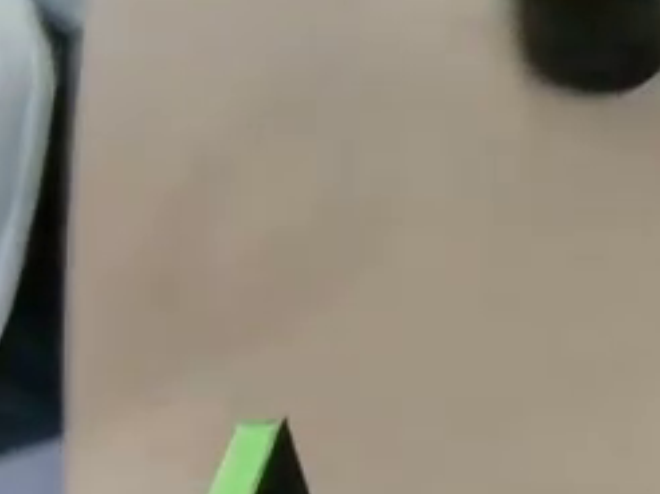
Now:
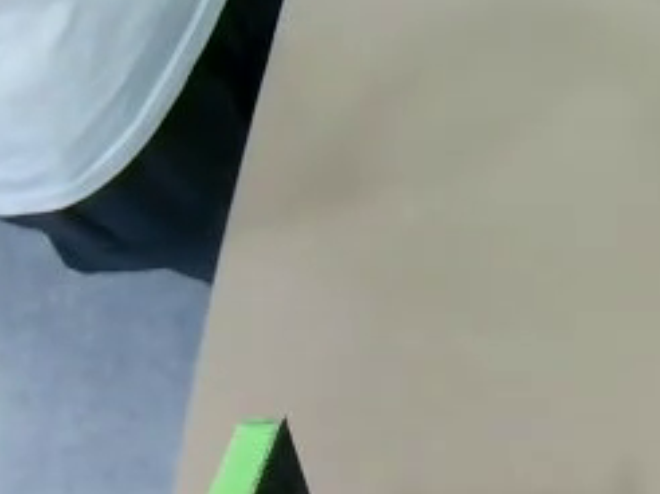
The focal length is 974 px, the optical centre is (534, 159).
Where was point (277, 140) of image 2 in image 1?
[99, 271]
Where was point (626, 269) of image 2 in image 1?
[475, 323]
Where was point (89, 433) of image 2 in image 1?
out of view
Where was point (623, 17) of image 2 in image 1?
[419, 63]
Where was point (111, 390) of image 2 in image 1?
out of view
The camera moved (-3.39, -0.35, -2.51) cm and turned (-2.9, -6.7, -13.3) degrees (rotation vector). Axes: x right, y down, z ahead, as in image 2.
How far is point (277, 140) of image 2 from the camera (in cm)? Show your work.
In image 1: (99, 271)
Lens distortion: too large to triangulate
Depth by eye ≈ 51.1 cm
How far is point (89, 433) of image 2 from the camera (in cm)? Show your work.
In image 1: out of view, so can't triangulate
Depth by eye ≈ 142.4 cm
